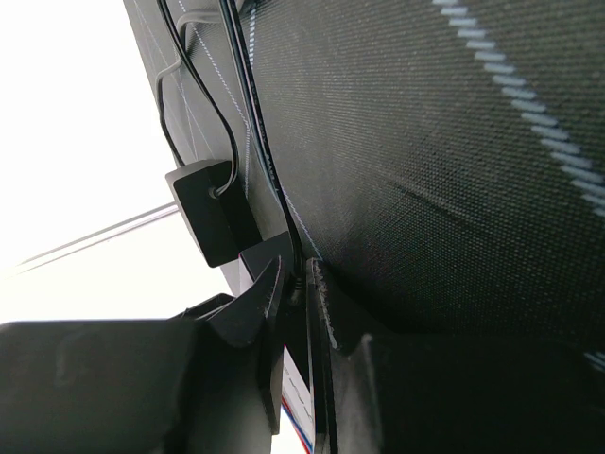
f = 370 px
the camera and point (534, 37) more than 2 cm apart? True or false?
True
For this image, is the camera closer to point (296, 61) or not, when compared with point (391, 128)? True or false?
False
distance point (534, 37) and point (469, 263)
~3.8 cm
